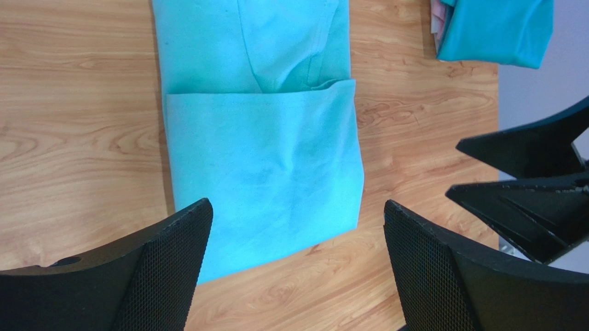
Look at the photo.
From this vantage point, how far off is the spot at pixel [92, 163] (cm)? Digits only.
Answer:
25.6
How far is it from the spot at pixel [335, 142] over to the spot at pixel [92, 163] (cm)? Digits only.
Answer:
25.1
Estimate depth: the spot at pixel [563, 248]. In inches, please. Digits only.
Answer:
8.0
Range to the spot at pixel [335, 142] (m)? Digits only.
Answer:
0.365
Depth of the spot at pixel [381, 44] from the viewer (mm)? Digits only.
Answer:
430
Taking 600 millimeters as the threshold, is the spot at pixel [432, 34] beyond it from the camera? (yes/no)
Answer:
No
